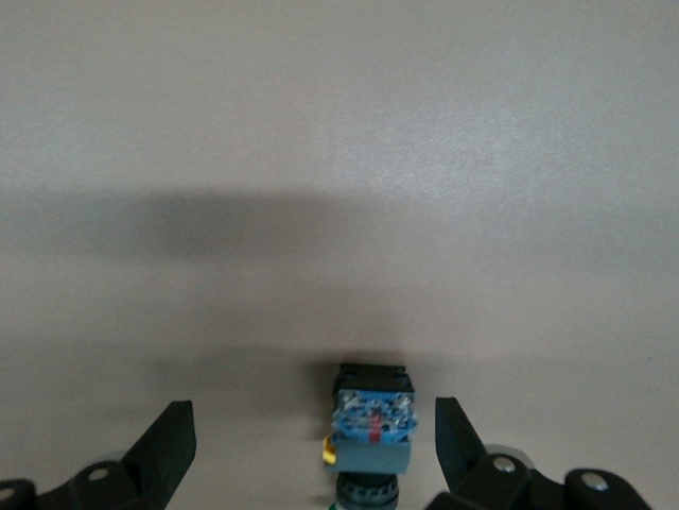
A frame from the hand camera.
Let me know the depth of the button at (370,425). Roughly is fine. approx. 17 cm
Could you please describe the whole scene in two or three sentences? A small object with black, translucent blue, grey and yellow parts lies on a plain, pale surface between two black gripper fingers. Soft shadows fall across the surface, and the rest of it looks mostly empty.
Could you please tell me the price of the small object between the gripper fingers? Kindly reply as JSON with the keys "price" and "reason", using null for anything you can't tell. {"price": null, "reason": "The photo does not show what the object costs."}
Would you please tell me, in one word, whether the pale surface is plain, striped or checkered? Plain
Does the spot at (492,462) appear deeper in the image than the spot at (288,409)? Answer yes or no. no
